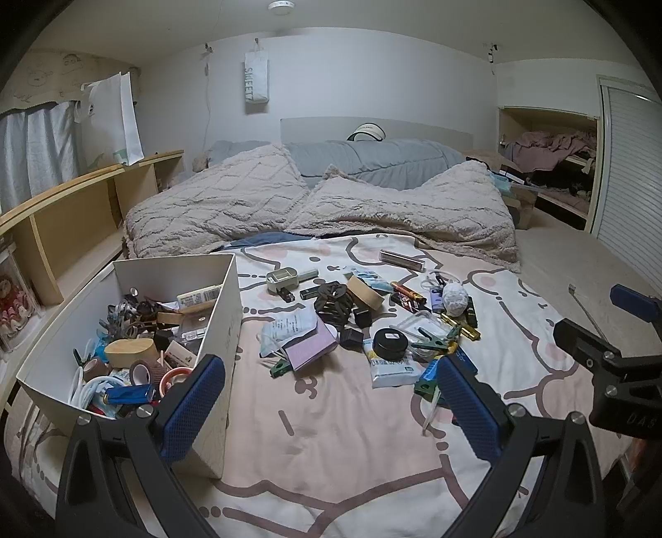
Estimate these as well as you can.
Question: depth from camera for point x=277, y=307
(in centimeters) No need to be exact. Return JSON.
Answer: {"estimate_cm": 44}

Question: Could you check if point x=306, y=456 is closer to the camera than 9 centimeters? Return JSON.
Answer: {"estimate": false}

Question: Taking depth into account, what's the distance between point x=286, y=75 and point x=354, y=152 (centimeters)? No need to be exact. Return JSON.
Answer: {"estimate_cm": 60}

